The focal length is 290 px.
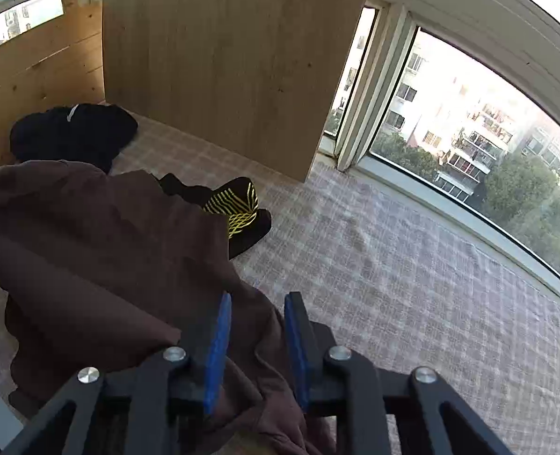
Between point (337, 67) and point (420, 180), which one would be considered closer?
point (337, 67)

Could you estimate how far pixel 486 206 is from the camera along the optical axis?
500mm

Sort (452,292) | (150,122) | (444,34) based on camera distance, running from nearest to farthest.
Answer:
(444,34) → (452,292) → (150,122)

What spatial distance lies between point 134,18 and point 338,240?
1.909 feet

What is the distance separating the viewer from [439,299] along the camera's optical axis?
1.356ft

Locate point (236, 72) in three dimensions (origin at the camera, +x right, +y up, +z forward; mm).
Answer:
(-68, 257, 423)

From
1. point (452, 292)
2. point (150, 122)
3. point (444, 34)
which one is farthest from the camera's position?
point (150, 122)

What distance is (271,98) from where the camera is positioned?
43.3 cm

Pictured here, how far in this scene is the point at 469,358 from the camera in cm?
35.4

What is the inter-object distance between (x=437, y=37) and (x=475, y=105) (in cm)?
13.8

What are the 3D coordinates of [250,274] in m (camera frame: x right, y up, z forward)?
(-0.042, -0.067, 0.405)

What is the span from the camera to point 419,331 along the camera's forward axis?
14.85 inches

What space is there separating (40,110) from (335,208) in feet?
2.304

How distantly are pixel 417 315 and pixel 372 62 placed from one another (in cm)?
40.8

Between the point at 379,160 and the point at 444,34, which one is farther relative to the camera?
the point at 379,160

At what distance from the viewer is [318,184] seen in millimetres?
528

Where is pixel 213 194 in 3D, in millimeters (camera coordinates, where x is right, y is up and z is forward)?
(-103, 51, 436)

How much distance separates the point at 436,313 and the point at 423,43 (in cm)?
43.9

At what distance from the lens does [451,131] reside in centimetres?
44.6

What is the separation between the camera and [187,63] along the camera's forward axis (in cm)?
44.5

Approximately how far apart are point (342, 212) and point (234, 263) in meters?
0.211

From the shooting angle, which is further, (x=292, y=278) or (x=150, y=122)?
(x=150, y=122)

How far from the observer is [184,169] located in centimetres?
50.5
